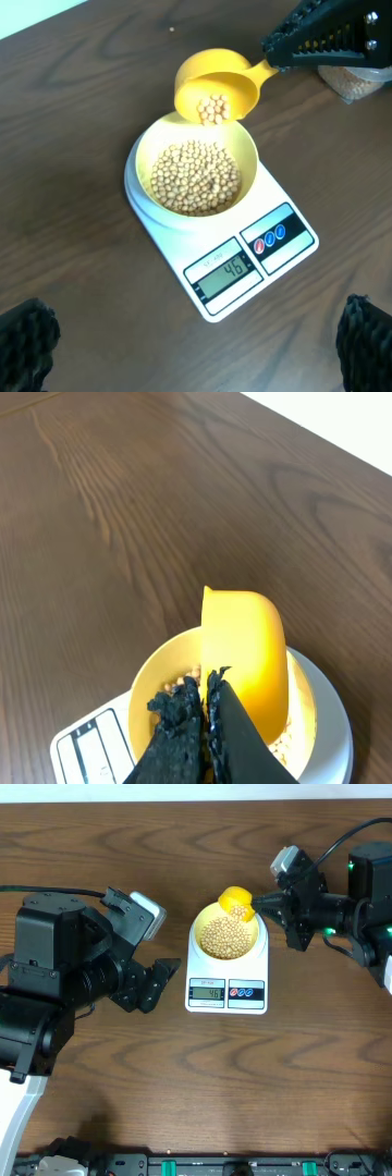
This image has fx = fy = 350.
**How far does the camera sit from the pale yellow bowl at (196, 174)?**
37.9 centimeters.

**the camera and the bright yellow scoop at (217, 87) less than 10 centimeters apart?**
No.

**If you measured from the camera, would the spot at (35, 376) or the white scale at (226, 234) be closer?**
The spot at (35, 376).

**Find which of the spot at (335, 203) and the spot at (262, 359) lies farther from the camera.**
The spot at (335, 203).

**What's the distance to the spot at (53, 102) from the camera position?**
46.6 centimeters.

